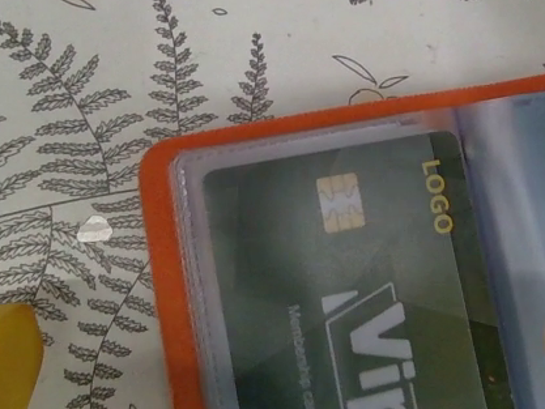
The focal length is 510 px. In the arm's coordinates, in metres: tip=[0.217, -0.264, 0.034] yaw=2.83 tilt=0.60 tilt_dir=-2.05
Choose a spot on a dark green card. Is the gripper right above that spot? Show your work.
Dark green card: pixel (361, 319)
Going straight down, the gripper lands at: (286, 313)
Error right in the image ≈ 0.015 m
Error up in the image ≈ -0.001 m
Image right, in the arm's axes = (cos(yaw), sin(yaw)) = (cos(2.83), sin(2.83)) = (-0.952, 0.307)
Image up, in the arm's axes = (-sin(yaw), cos(yaw)) = (-0.307, -0.952)
Move = error right × image right + error up × image up = 0.015 × (-0.952, 0.307) + (-0.001) × (-0.307, -0.952) = (-0.014, 0.006) m
New position = tip + move = (0.217, -0.264) + (-0.014, 0.006) = (0.203, -0.258) m
Length of the move = √((-0.014)² + 0.006²) = 0.015 m
Lined up (within 0.02 m)? 0.015 < 0.02, so yes
